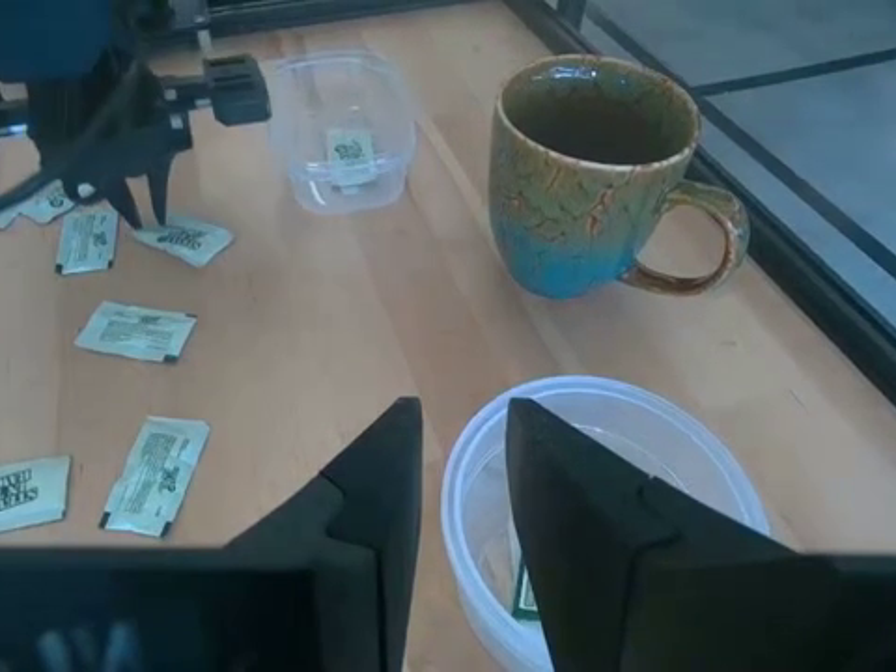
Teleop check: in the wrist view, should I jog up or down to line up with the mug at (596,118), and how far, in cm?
up: 5.0
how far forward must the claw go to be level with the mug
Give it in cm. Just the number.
26.6
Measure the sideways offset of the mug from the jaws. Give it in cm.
right: 9.8
